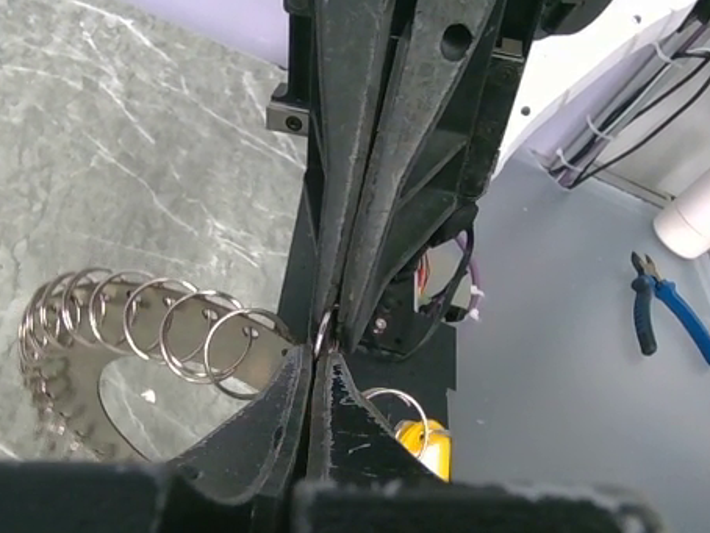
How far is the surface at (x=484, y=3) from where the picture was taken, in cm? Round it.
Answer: 14 cm
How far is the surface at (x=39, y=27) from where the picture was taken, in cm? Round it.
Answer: 57 cm
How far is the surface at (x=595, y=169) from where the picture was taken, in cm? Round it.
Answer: 75 cm
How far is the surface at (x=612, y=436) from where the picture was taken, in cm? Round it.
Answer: 55 cm
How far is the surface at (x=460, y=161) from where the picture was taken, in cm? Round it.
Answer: 19 cm
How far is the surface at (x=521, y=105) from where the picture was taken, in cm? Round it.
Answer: 44 cm
